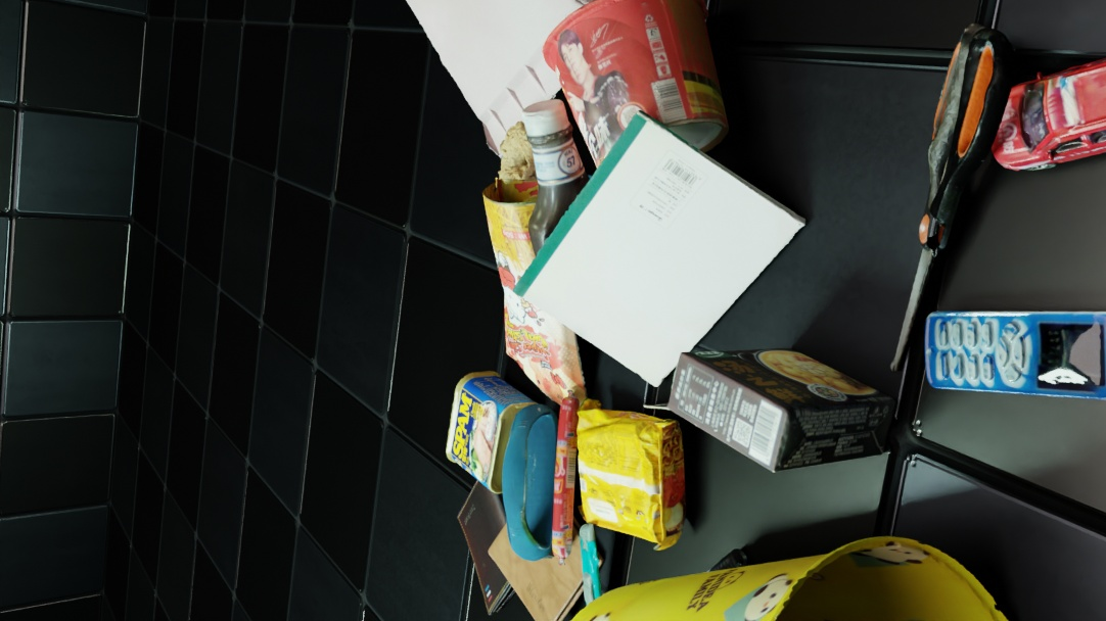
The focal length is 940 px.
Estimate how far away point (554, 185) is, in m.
0.771
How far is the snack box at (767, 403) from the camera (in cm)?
63.8
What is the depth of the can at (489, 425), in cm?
96.0
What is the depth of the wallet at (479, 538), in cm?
99.5
